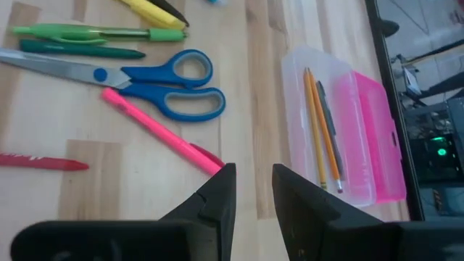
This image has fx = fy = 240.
hand lateral shift for the pink highlighter near (160, 130):
73 mm left
